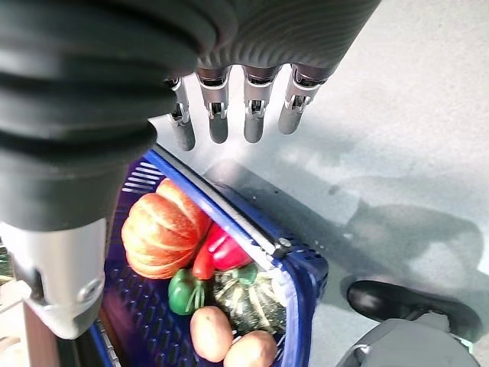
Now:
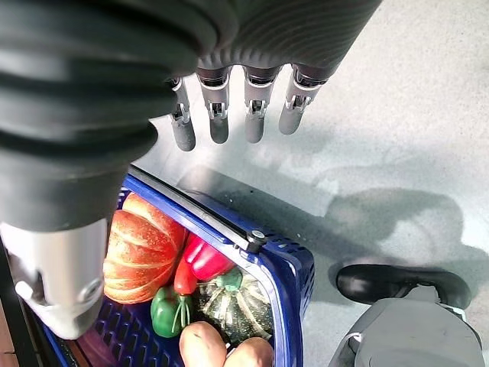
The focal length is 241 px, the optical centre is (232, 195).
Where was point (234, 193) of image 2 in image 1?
[258, 191]
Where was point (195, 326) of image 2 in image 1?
[208, 309]
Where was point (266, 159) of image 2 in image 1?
[294, 162]
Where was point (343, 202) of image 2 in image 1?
[367, 217]
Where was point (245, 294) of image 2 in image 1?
[258, 290]
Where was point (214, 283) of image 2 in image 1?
[230, 274]
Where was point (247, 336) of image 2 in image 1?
[254, 328]
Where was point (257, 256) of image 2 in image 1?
[281, 262]
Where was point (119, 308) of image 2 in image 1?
[141, 281]
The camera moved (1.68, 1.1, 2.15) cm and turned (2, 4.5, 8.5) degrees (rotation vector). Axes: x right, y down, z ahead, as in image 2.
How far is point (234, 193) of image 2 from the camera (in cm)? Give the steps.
In image 1: (258, 191)
Lens distortion: small
With the camera's turn undone = (258, 191) rotated by (-2, -4.5, -8.5) degrees = (239, 197)
Disparity in x = 239 − 234 = 5 px, too small to triangulate
Depth by eye ≈ 68.8 cm
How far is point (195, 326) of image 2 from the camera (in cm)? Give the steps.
In image 1: (208, 309)
Lens distortion: small
With the camera's turn undone = (208, 309) rotated by (-2, -4.5, -8.5) degrees = (206, 324)
Disparity in x = 206 − 195 = 11 px
Pixels from centre = 206 − 232 = -26 px
Depth = (focal length × move right − pixels from centre × move ahead) / disparity = (241 × 1.68 − (-26) × 2.15) / 11 = (404.88 − (-55.9)) / 11 = 460.78 / 11 = 41.9 cm
